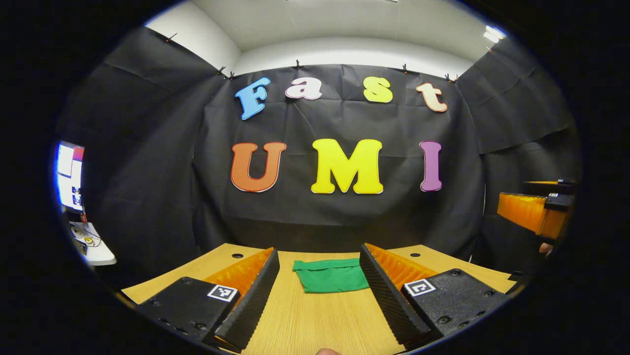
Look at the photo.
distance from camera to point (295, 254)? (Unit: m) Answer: approx. 0.707 metres
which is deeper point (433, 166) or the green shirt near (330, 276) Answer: point (433, 166)
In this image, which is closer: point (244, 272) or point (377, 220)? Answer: point (244, 272)
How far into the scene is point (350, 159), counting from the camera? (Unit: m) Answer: approx. 0.788 metres
